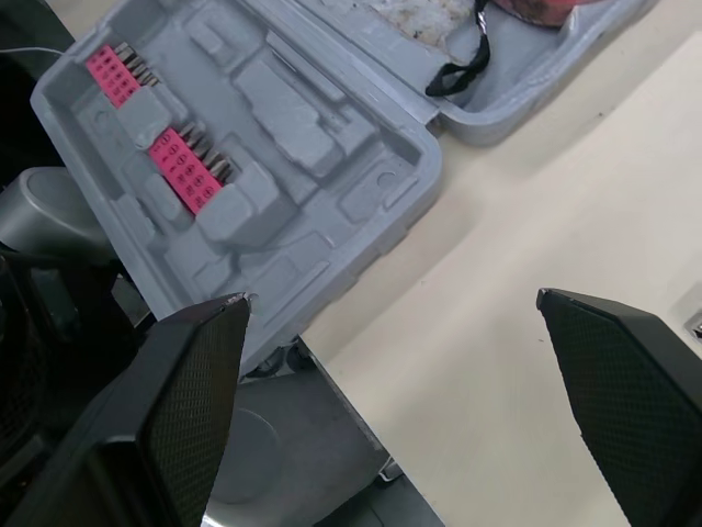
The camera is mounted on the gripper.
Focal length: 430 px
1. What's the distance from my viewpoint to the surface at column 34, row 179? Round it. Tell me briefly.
The estimated depth of the surface at column 34, row 179 from the camera is 11 inches.
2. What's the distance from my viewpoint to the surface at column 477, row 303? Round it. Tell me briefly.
The estimated depth of the surface at column 477, row 303 from the camera is 6 inches.
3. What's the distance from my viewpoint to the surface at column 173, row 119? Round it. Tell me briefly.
The estimated depth of the surface at column 173, row 119 from the camera is 8 inches.
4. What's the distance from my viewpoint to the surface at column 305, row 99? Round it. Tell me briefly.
The estimated depth of the surface at column 305, row 99 from the camera is 7 inches.
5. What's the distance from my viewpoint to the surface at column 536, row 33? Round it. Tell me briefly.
The estimated depth of the surface at column 536, row 33 from the camera is 7 inches.
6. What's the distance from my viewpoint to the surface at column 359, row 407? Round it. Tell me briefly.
The estimated depth of the surface at column 359, row 407 from the camera is 6 inches.
